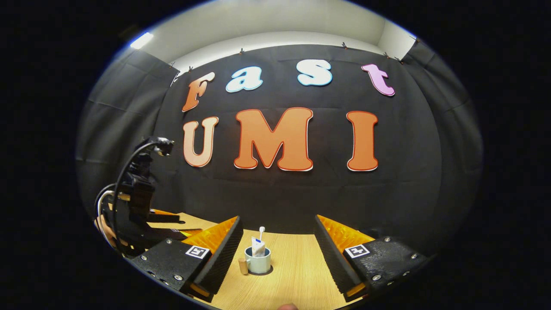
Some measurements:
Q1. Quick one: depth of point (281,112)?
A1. Point (281,112) sits about 57.5 centimetres away.

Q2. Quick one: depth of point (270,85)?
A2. Point (270,85) sits about 60.6 centimetres away.

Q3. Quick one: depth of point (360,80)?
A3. Point (360,80) sits about 50.4 centimetres away.

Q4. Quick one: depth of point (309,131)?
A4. Point (309,131) sits about 54.4 centimetres away.

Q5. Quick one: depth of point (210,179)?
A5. Point (210,179) sits about 64.8 centimetres away.

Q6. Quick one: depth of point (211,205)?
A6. Point (211,205) sits about 64.8 centimetres away.

